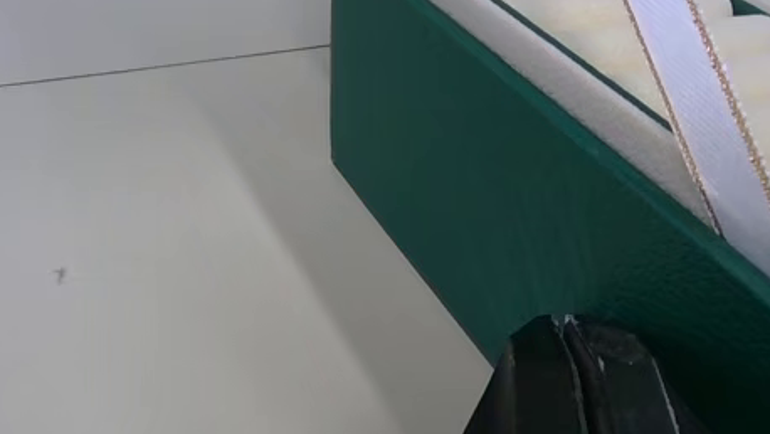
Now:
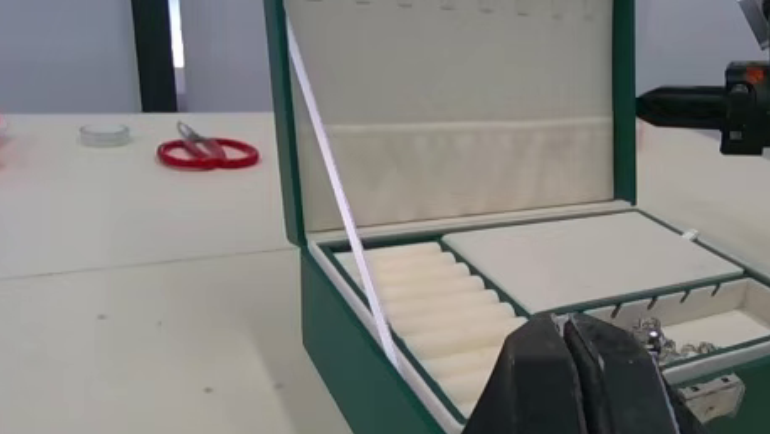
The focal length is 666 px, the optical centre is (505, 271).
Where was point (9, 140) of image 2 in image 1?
out of view
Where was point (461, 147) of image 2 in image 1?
out of view
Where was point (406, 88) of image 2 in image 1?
out of view
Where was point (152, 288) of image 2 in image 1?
out of view
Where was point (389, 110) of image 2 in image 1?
out of view
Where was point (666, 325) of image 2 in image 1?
out of view
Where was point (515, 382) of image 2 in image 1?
on the gripper
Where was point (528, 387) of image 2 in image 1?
on the gripper
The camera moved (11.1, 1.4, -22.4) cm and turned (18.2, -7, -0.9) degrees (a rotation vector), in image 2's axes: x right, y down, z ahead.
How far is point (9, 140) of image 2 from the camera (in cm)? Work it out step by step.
Match in image 1: out of view, so can't triangulate
Estimated depth ≈ 59.7 cm
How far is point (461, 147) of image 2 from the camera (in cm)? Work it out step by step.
Match in image 1: out of view, so can't triangulate
Estimated depth ≈ 38.7 cm
